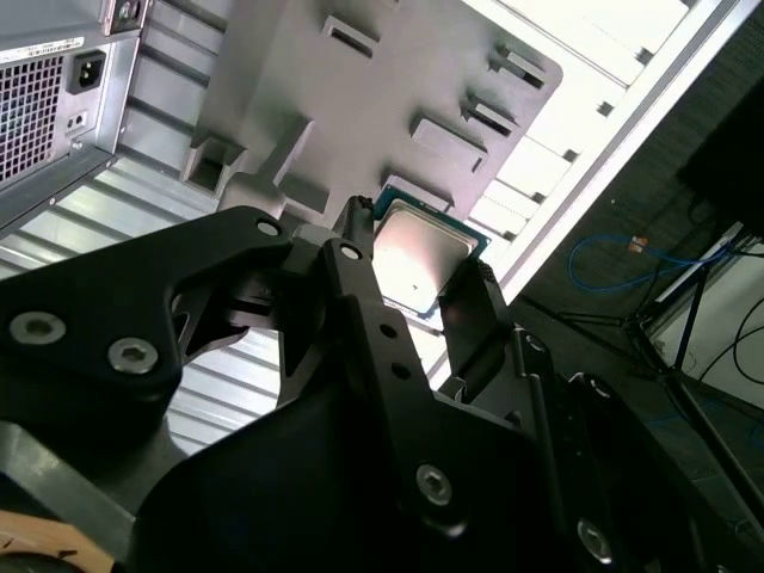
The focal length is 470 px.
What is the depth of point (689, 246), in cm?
134.0
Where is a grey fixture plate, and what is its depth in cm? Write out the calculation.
Position in the image: (442, 56)
Edge pixels: (201, 112), (537, 112)
Size in pixels = 537 - 201 = 336 px
Physical size: about 24.6 cm
Distance from the camera = focal length * physical size / size in pixels = 470 * 24.6 / 336 = 34.4 cm
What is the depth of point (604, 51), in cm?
32.1
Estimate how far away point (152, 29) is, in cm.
32.0
